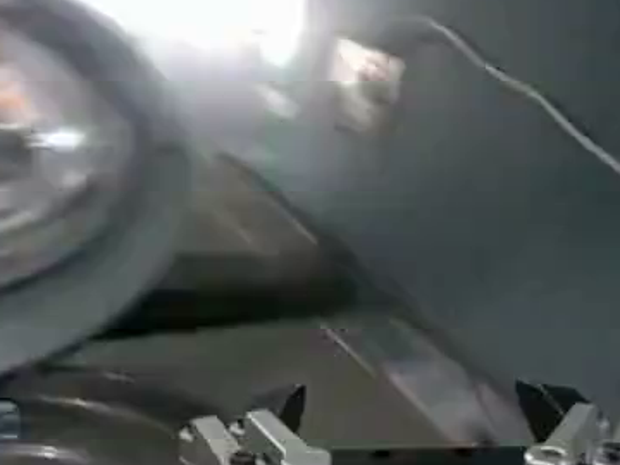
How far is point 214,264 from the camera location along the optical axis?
0.641 meters

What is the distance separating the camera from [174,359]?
1.699 feet

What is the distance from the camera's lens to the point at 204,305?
58.3 cm

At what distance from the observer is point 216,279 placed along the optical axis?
61.8 centimetres

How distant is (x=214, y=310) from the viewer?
1.904ft

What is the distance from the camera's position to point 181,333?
1.792 ft
